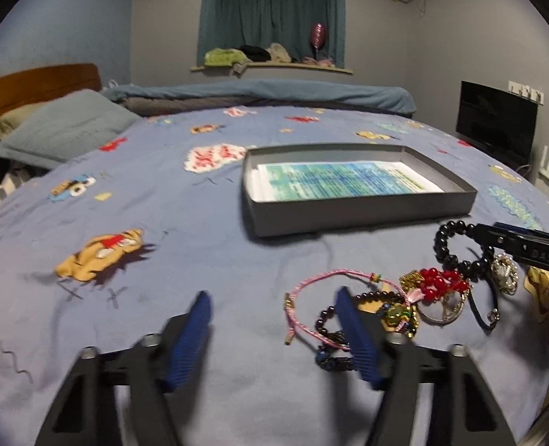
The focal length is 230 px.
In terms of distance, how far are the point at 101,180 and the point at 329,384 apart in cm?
45.4

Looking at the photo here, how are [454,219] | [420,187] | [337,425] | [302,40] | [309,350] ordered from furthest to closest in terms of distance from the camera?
1. [302,40]
2. [420,187]
3. [454,219]
4. [309,350]
5. [337,425]

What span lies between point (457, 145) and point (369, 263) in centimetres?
83.9

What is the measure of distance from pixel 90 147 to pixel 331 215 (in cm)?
71.1

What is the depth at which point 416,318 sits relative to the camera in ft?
0.432

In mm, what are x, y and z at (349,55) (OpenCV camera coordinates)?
(775, -1772, 1874)

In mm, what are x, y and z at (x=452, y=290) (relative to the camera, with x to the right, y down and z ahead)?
(138, 50, 135)

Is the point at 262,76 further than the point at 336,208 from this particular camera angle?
Yes

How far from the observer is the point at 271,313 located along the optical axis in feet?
0.463

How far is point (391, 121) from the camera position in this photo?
0.890 metres

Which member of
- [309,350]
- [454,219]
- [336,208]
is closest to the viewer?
[309,350]

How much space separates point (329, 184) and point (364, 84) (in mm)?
2453

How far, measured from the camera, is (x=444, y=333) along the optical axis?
0.123 metres

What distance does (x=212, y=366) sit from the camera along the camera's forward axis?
0.110m

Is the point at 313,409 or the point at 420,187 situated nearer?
the point at 313,409

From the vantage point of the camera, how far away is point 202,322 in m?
0.097

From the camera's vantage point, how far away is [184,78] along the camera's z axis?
1.858 m

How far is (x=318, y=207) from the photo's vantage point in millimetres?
201

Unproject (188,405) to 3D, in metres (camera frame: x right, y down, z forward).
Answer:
(-0.047, 0.098, 0.089)

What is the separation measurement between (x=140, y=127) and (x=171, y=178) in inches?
23.70

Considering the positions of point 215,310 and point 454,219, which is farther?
point 454,219

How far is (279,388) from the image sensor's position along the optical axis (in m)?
0.102

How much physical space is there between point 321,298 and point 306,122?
698mm
